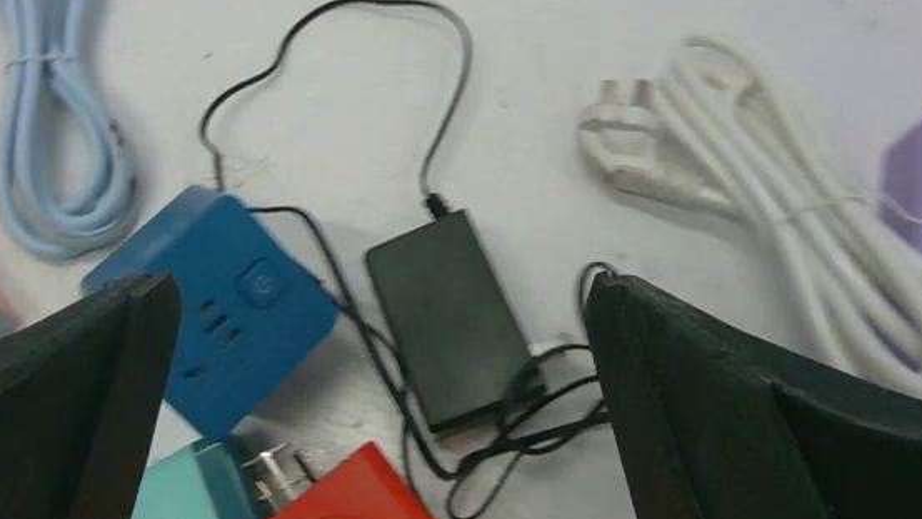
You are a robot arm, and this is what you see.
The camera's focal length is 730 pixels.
To bring the blue cube socket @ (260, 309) to the black adapter, is the motion to the right or to the left in the image?
A: right
B: left

A: right

width of the black adapter more than 2cm?
A: Yes
B: No

A: Yes

